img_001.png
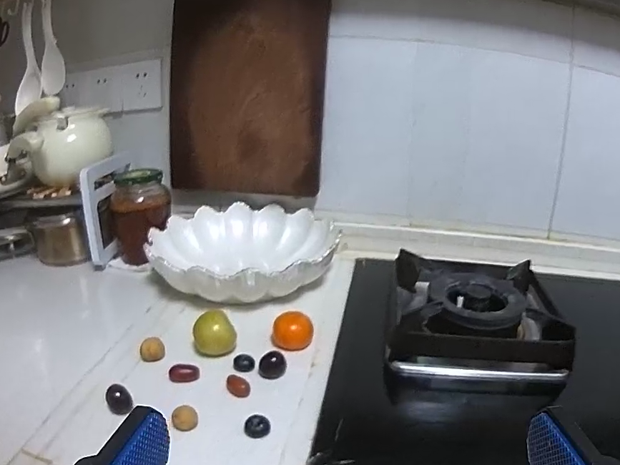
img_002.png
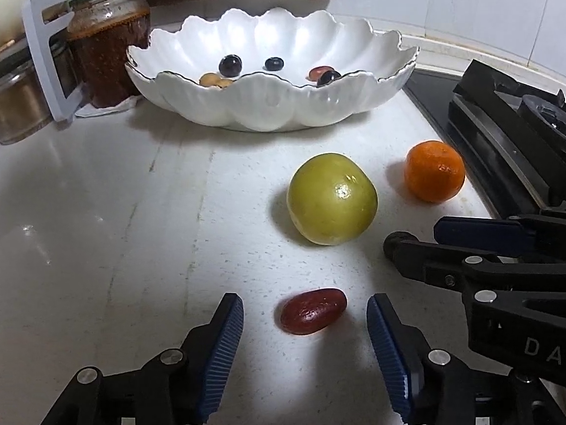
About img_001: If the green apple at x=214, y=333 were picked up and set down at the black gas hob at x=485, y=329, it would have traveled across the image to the right.
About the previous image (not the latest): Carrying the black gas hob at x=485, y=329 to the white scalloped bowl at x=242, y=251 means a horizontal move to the left in the frame.
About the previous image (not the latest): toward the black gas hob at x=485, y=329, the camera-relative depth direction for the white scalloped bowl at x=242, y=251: closer
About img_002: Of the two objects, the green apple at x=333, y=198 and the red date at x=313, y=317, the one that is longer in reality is the green apple.
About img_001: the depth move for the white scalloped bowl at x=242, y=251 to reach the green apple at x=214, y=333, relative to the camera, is closer
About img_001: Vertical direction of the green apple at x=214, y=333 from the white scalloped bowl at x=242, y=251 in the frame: down
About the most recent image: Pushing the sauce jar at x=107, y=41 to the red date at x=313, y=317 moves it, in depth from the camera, closer
